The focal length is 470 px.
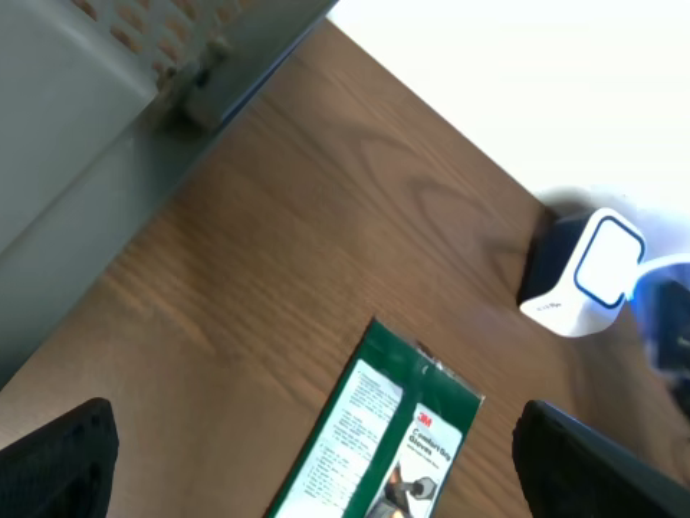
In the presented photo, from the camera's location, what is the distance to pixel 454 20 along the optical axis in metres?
0.440

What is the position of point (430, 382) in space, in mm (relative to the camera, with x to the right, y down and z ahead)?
(80, 116, 447)

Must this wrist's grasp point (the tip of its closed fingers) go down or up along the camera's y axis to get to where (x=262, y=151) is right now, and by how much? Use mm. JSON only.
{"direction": "up", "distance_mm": 131}

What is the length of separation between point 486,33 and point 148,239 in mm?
354

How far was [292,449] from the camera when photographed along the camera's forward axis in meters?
0.378

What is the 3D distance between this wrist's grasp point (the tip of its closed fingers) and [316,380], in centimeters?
31.3

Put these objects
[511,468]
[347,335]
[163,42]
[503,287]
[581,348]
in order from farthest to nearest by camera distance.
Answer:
[581,348] → [503,287] → [511,468] → [347,335] → [163,42]

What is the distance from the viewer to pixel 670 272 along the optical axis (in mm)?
427

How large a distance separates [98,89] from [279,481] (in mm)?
341

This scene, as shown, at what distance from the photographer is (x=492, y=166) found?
0.558 meters

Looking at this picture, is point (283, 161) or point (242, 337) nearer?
point (242, 337)

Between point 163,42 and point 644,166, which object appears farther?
point 644,166

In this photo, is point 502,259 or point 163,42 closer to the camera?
point 163,42

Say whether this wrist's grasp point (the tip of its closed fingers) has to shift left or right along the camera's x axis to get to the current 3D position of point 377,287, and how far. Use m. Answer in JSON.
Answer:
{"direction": "right", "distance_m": 0.037}

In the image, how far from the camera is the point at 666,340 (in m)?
0.384

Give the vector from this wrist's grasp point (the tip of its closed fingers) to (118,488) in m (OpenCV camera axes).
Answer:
(-0.152, 0.126, 0.220)

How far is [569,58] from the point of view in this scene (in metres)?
0.426

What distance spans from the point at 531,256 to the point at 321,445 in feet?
1.090

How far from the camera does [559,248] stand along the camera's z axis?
0.513m

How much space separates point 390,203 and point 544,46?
19.5 cm

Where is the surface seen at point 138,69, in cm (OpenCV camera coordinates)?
(-16.4, -15.0, 36.0)

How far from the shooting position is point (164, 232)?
1.196 ft

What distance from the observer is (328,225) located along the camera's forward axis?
43.7cm

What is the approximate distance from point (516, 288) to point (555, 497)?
47.6 cm

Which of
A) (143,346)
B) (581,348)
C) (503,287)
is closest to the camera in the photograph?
(143,346)

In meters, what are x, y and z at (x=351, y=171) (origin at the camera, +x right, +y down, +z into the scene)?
(0.006, -0.085, 0.461)
